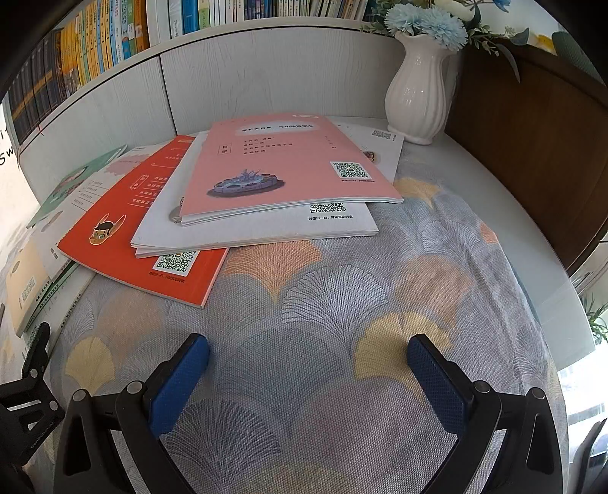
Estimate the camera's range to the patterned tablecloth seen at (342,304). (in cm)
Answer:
about 12.4 cm
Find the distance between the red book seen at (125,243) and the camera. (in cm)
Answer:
about 14.0 cm
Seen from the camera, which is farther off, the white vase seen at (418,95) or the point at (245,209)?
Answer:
the white vase seen at (418,95)
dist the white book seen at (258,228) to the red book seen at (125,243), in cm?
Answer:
about 10.7 cm
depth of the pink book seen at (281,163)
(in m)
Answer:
about 0.193 m
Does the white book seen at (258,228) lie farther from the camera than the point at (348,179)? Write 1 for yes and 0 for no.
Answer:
0
